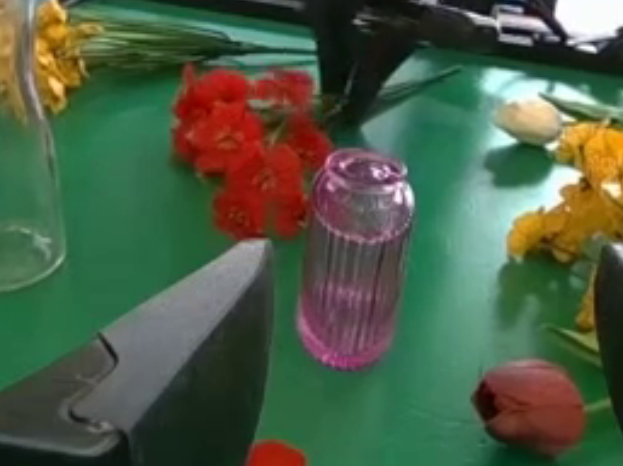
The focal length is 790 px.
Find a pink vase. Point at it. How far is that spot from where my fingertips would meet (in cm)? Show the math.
Where the fingertips would meet: at (441, 274), depth: about 11.0 cm
Pink vase: at (359, 263), depth: about 30.4 cm
Forward = object depth - fingertip depth = 30.4 - 11.0 = 19.4 cm
Right of the fingertips: about -1.3 cm
Down from the fingertips: about 3.0 cm
Straight-line distance = sqrt(forward^2 + right^2 + down^2) = sqrt(19.4^2 + (-1.3)^2 + 3.0^2) = 19.7 cm
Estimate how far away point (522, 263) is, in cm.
43.1
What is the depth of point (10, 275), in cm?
35.0
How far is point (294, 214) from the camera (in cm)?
42.0
